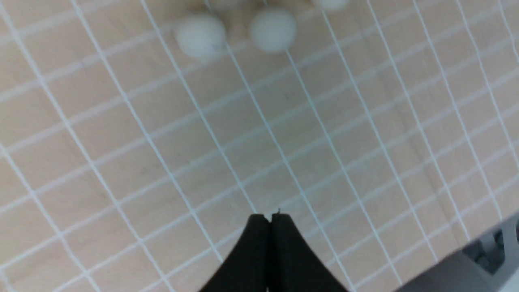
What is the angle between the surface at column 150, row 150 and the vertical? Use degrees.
90
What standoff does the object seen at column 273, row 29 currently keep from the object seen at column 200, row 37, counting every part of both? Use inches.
1.0
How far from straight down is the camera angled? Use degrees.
17
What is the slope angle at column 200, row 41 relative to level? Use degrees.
23
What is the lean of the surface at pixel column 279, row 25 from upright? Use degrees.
63
